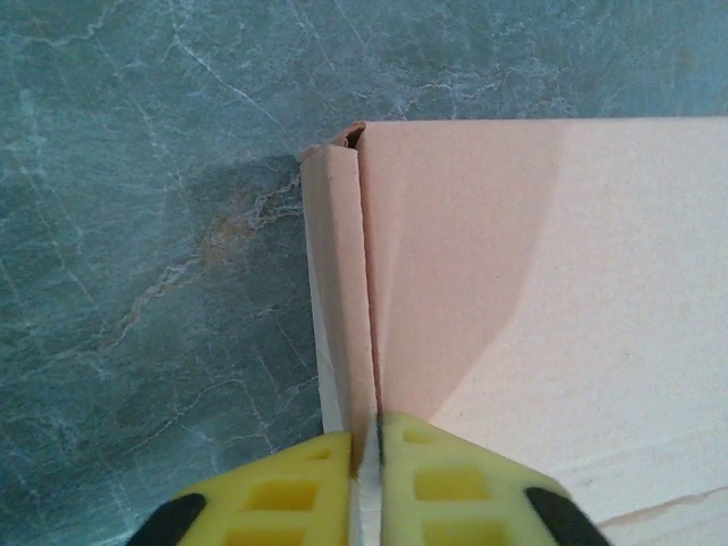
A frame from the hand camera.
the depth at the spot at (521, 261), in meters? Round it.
Looking through the camera, the spot at (521, 261) is about 0.10 m away.

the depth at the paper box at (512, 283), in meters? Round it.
Looking through the camera, the paper box at (512, 283) is about 0.10 m away.

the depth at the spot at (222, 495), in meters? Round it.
Looking through the camera, the spot at (222, 495) is about 0.06 m away.

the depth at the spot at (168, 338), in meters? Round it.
Looking through the camera, the spot at (168, 338) is about 0.10 m away.

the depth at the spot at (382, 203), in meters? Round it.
Looking through the camera, the spot at (382, 203) is about 0.09 m away.

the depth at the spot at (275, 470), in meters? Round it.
Looking through the camera, the spot at (275, 470) is about 0.07 m away.

